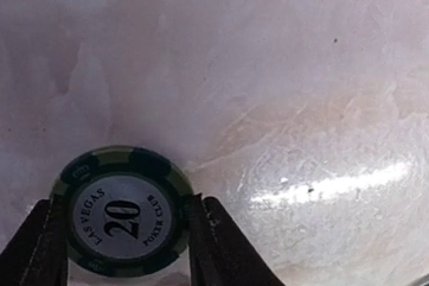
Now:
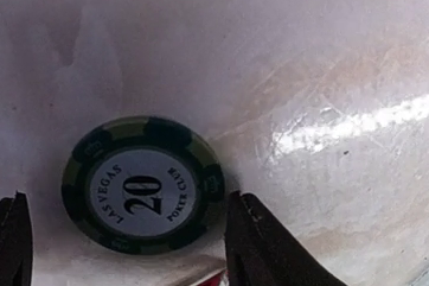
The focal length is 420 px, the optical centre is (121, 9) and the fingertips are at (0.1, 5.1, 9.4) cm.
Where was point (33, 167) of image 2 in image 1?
[21, 187]
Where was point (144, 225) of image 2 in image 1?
[120, 247]
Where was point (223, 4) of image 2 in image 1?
[205, 49]
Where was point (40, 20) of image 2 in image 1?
[41, 51]
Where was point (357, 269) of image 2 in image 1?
out of view
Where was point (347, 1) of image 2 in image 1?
[316, 53]
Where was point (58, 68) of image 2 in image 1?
[54, 96]
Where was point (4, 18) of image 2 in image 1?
[8, 46]
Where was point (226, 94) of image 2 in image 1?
[204, 130]
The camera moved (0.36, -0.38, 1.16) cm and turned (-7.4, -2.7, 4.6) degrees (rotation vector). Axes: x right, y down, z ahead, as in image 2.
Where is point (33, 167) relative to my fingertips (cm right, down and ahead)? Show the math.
Same point in image 1: (21, 187)
Lens distortion: too large to triangulate
Depth ~ 9.9 cm
Right of the camera ~ -2.2 cm
Down from the camera ~ 4.0 cm
From the fingertips = (right, down, depth) - fingertips = (-2.2, 4.0, 9.9) - (0.1, 5.1, 9.4) = (-2.3, -1.1, 0.5) cm
If I closed now, would that point be between the fingertips? maybe
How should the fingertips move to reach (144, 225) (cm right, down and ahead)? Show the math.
Same point in image 1: (120, 247)
Lens distortion: too large to triangulate
Depth ~ 9.6 cm
Right of the camera ~ 0.6 cm
Down from the camera ~ 5.4 cm
From the fingertips = (right, down, depth) - fingertips = (0.6, 5.4, 9.6) - (0.1, 5.1, 9.4) = (0.5, 0.3, 0.2) cm
If I closed now, would that point be between the fingertips? yes
